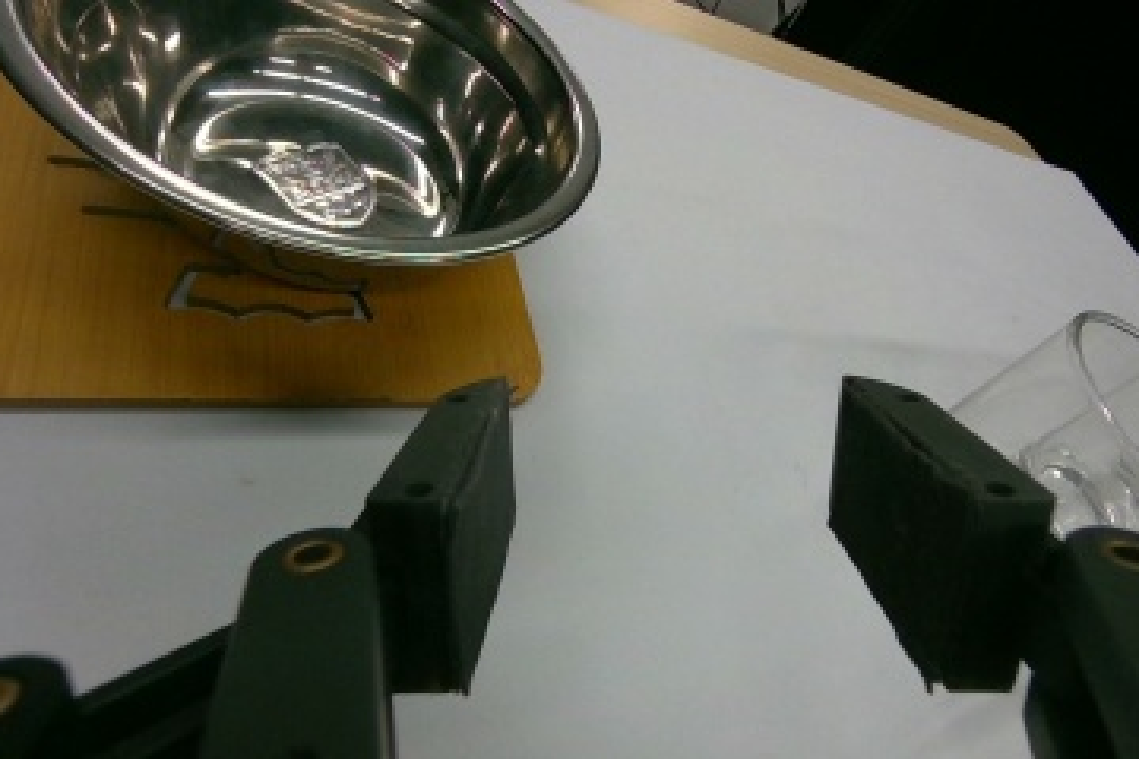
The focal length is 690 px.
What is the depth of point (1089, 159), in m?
1.214
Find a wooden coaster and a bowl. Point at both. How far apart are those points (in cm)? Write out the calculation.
Wooden coaster: pixel (105, 314), depth ≈ 15.3 cm
Bowl: pixel (362, 137), depth ≈ 21.4 cm
Offset across the image ≈ 7.1 cm
Depth offset = 21.4 − 15.3 = 6.1 cm
Straight-line distance = √(offset across the image² + depth offset²) = √(7.1² + 6.1²) = 9.4 cm
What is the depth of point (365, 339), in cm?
17.9
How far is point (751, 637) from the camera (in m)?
0.188
